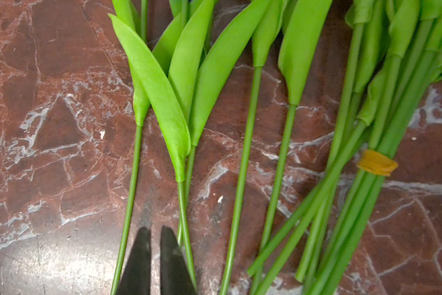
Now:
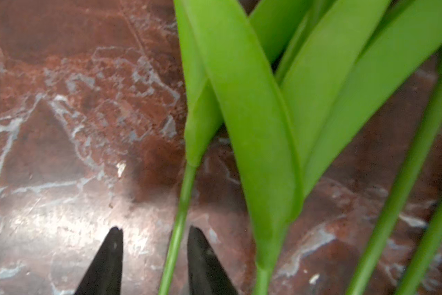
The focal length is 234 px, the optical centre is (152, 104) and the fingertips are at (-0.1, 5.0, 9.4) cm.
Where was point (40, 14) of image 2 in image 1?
[61, 52]
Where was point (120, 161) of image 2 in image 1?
[102, 129]
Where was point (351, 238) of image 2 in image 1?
[237, 169]
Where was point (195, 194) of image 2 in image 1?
[145, 147]
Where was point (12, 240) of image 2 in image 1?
[38, 185]
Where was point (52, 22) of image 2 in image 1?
[66, 55]
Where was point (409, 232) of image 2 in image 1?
[270, 163]
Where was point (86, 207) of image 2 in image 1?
[82, 160]
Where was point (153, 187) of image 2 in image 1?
[120, 144]
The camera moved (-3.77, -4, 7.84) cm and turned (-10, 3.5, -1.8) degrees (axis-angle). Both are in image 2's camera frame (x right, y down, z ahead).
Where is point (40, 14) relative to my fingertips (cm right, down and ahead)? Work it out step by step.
In image 1: (61, 52)
Lens distortion: small, but non-square pixels can throw off triangulation
Depth ~ 10.1 cm
Right of the camera ~ -4.8 cm
Down from the camera ~ -3.7 cm
From the fingertips = (right, down, depth) - fingertips = (-4.8, -3.7, 10.1) - (-0.1, 5.0, 9.4) = (-4.7, -8.7, 0.7) cm
Would closing now pinch that exact spot? no
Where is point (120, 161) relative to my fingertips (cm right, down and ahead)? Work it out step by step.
In image 1: (102, 129)
Lens distortion: small
With the camera's turn undone = (102, 129) rotated by (10, -3.5, 1.8) degrees = (87, 86)
Parallax in y = 86 - 161 = -75 px
Pixels from centre = 86 - 104 = -18 px
Depth = (focal length * move down - pixels from centre * move ahead) / parallax = (234 * (-4) - (-18) * 7.84) / (-75) = (-936 - (-141.12)) / (-75) = -794.88 / (-75) = 10.6 cm
Right of the camera ~ -1.5 cm
Down from the camera ~ 2.4 cm
From the fingertips = (right, down, depth) - fingertips = (-1.5, 2.4, 10.6) - (-0.1, 5.0, 9.4) = (-1.4, -2.6, 1.2) cm
Would closing now pinch that exact spot? no
